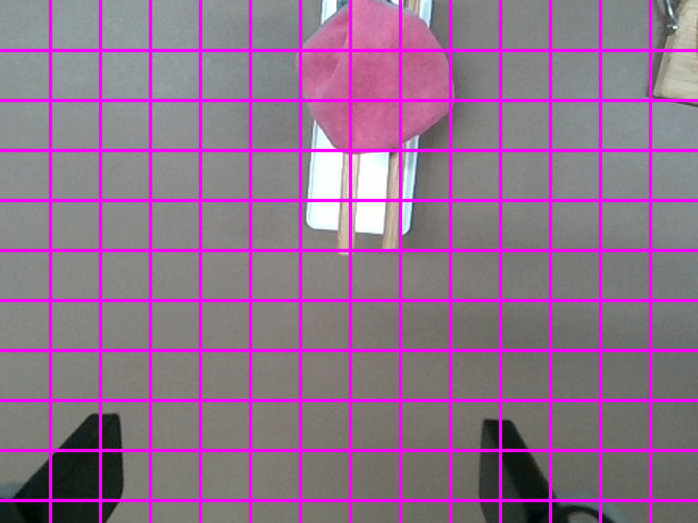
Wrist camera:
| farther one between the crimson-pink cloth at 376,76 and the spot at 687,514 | the spot at 687,514 |
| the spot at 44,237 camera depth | 62.6 cm |
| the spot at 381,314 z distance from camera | 64.7 cm |
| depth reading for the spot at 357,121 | 46.1 cm |
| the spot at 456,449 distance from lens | 67.8 cm |
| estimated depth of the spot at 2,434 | 67.0 cm |
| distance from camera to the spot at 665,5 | 58.5 cm |
